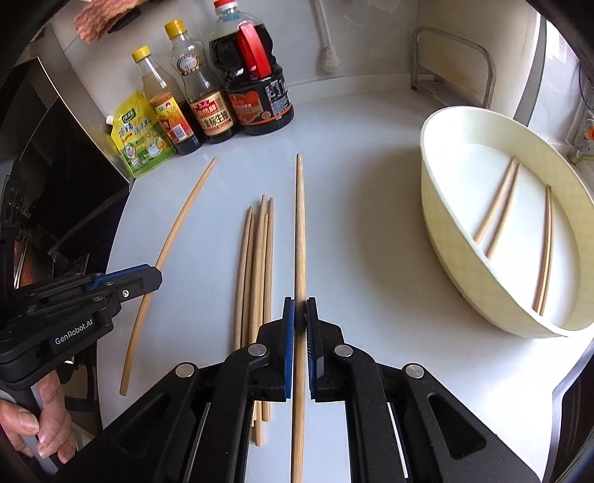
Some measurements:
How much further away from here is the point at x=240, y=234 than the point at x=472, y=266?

approx. 13.4 centimetres

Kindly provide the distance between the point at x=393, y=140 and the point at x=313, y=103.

approx. 19.7 centimetres

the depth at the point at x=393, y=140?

approx. 28.7 centimetres

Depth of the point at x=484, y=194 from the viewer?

approx. 18.7 centimetres

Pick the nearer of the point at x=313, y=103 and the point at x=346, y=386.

the point at x=346, y=386

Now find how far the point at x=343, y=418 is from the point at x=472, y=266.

approx. 15.2 centimetres

